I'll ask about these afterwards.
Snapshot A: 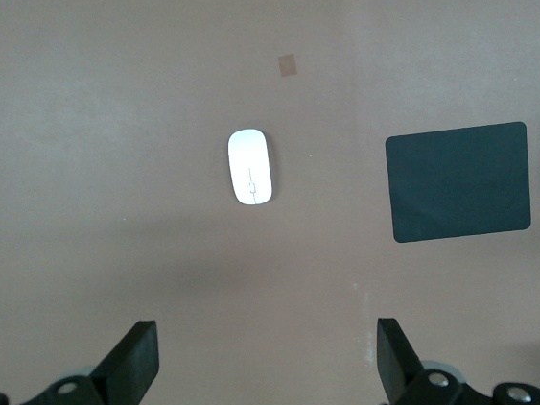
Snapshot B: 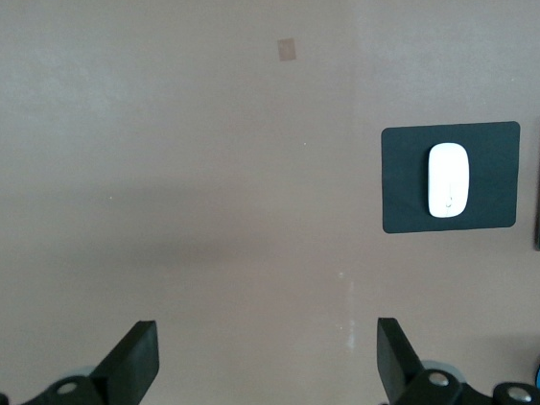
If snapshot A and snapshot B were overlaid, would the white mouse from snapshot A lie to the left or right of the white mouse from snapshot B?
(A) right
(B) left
B
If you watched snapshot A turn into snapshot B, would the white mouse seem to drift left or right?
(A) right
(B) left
A
